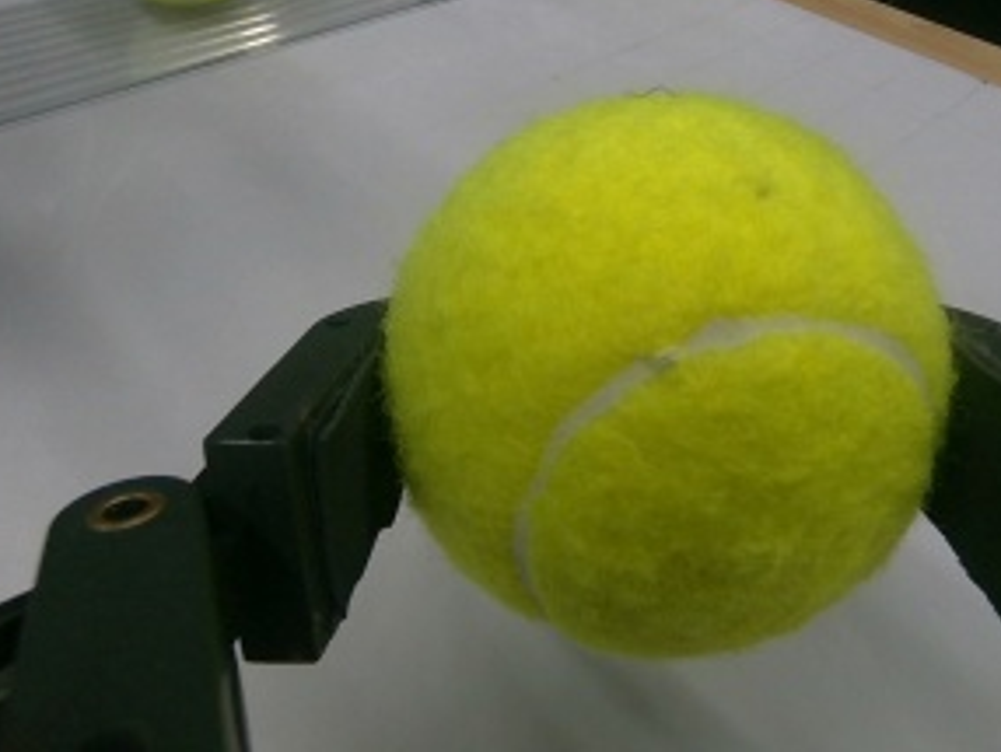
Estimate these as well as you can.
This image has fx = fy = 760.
For the tennis ball located at (670,358), the width is 56 millimetres.
The depth of the tennis ball located at (670,358) is 61 millimetres.
